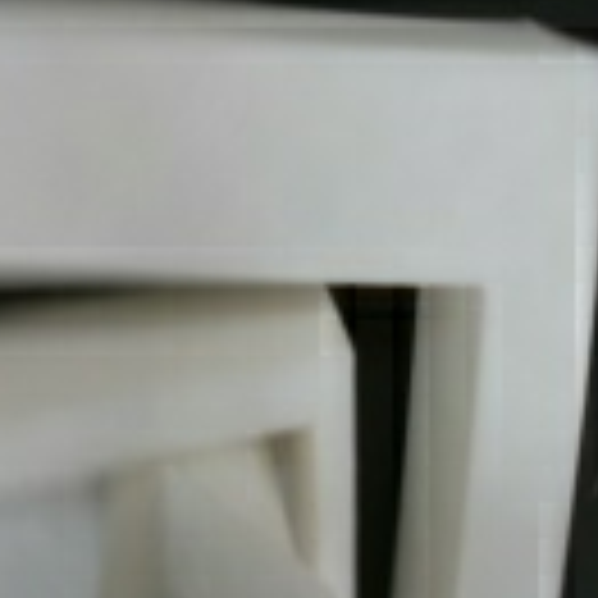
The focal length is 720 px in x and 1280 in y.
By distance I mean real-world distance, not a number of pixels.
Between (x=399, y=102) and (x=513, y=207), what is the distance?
2.1 centimetres

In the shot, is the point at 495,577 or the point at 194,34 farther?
the point at 495,577

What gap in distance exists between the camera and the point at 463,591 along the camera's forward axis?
0.398 ft

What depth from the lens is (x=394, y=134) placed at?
106 millimetres

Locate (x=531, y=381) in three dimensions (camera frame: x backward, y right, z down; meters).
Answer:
(-0.117, 0.038, 0.008)

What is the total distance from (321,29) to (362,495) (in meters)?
0.059

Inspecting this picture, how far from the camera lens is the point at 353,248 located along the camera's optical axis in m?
0.107

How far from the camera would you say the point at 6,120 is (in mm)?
96

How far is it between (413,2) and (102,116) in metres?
0.061

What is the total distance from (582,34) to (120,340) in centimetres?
9.4

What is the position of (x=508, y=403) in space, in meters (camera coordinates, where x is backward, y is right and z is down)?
(-0.117, 0.034, 0.010)

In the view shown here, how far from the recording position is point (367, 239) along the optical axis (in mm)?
108

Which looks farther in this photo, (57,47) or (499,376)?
(499,376)

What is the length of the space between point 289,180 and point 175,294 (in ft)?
0.064

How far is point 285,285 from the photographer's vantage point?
107mm

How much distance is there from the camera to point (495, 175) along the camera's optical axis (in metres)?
0.110

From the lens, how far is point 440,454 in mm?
124

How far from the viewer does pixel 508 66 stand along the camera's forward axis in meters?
0.107

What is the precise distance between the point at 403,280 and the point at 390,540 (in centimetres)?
4.7

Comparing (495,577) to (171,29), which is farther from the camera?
(495,577)

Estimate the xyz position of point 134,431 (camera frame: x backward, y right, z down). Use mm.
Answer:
(-100, -23, 10)
